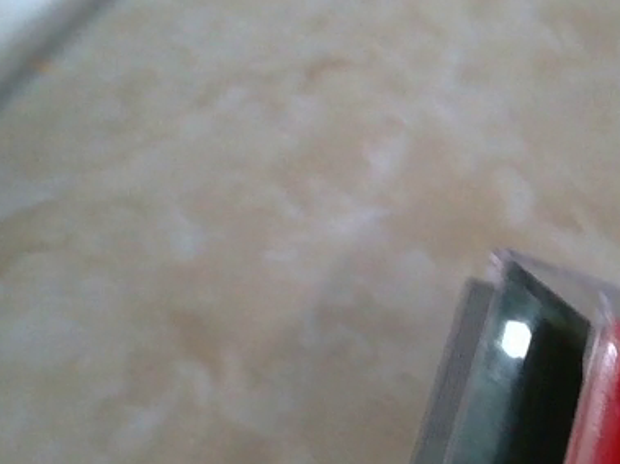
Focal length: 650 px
Input: For the log: distance between the spot at pixel (450, 374) and the spot at pixel (292, 126)?
Options: 56.1 cm | 16.0 cm | 29.9 cm | 105.0 cm
Output: 16.0 cm
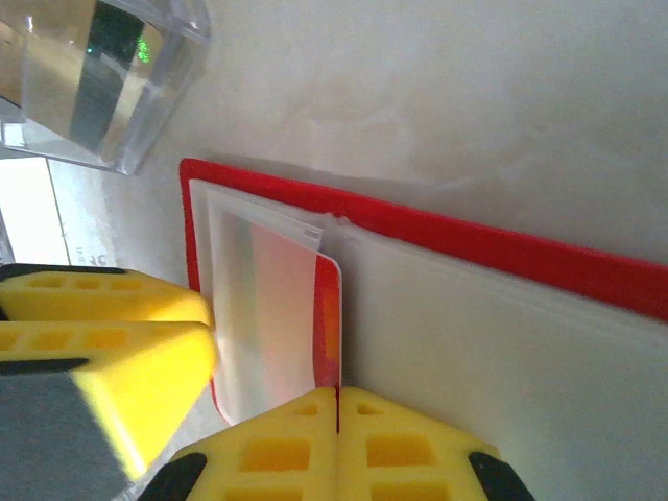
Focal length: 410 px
Input: For the log: distance between the spot at pixel (432, 230) and the spot at pixel (469, 315)?
Options: 1.6 cm | 2.8 cm | 4.9 cm
Output: 1.6 cm
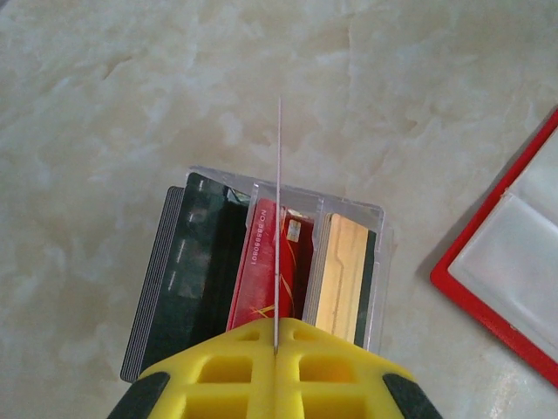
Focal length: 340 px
Input: For the log: distance between the spot at pixel (329, 103) and the spot at pixel (83, 19)?
Options: 13.3 cm | 20.6 cm
Output: 20.6 cm
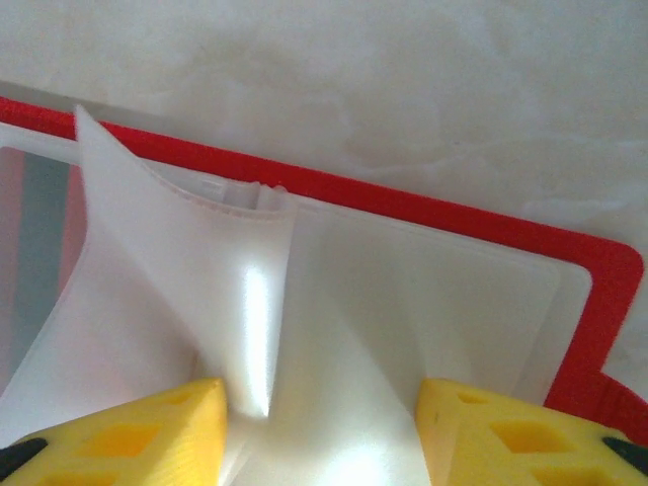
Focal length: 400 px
Input: For the log: distance between the spot at pixel (595, 157) and the spot at pixel (459, 320)?
Options: 1.0 cm | 2.7 cm | 1.6 cm | 4.5 cm
Output: 4.5 cm
